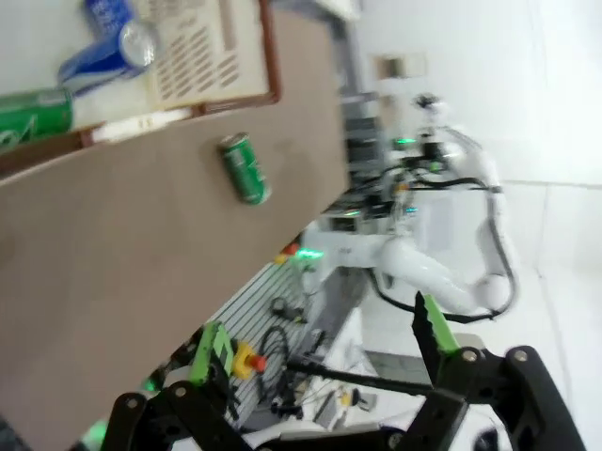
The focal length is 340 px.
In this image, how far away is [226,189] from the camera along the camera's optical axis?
0.601 m

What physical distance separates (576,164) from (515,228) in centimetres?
128.6

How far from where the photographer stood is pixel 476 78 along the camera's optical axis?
11.701ft

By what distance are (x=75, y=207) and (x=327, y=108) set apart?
2.807ft

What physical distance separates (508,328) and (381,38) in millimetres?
3912

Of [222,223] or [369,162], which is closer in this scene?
[222,223]

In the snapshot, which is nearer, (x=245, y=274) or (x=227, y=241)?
(x=227, y=241)

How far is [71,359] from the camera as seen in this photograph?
330mm

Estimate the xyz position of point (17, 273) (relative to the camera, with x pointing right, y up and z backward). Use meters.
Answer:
(-0.302, -0.046, -0.269)

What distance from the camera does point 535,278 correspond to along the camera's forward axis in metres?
4.044

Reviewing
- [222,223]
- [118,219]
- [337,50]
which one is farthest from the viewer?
[337,50]

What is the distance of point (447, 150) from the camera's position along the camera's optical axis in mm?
988

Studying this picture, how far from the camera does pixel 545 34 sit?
2.867 meters

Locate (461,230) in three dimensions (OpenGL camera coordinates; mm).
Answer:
(2070, 0, -4108)

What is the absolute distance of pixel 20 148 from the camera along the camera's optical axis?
124 mm

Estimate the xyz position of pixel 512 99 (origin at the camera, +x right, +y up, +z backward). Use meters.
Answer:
(2.621, 1.643, -3.469)

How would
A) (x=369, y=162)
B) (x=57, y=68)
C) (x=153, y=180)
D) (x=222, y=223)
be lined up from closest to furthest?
(x=57, y=68)
(x=153, y=180)
(x=222, y=223)
(x=369, y=162)

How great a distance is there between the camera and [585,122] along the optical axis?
3.103 meters

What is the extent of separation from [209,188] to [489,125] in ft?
14.060

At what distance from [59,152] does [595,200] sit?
5.329 meters

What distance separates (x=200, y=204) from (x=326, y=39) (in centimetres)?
80.5

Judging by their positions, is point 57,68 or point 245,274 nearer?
point 57,68

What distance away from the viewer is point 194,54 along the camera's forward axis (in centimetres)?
36.9
